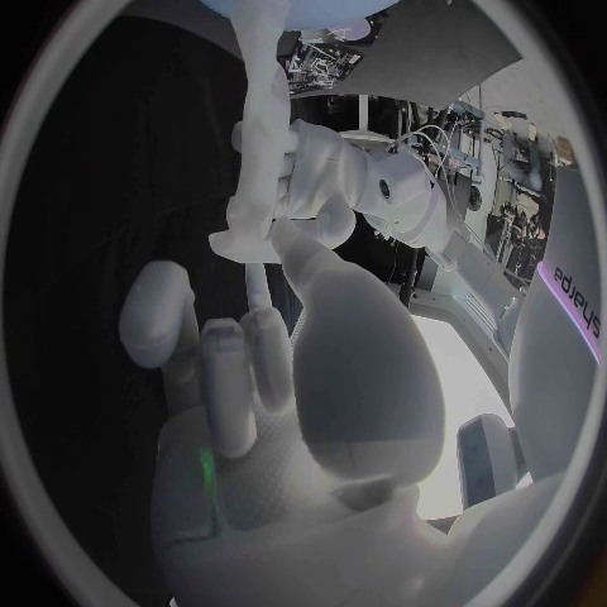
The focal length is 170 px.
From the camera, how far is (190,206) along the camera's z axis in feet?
1.798

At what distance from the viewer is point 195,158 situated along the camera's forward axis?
19.99 inches

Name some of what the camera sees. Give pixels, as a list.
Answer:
- mask [259,141]

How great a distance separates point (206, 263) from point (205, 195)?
238 mm

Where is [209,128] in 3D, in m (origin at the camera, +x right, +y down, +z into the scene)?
(-0.379, -0.596, 0.516)

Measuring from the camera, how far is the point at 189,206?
54.5 centimetres

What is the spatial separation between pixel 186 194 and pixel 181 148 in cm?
14.6

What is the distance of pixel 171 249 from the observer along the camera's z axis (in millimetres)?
508

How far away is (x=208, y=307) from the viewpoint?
2.327 feet

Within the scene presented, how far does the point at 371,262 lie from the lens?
286.2 cm

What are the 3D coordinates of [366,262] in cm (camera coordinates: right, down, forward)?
(122.5, -59.4, 290.1)

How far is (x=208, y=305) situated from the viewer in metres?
0.707

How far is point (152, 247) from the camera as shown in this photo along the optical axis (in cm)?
43.6

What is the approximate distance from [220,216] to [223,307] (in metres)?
0.354
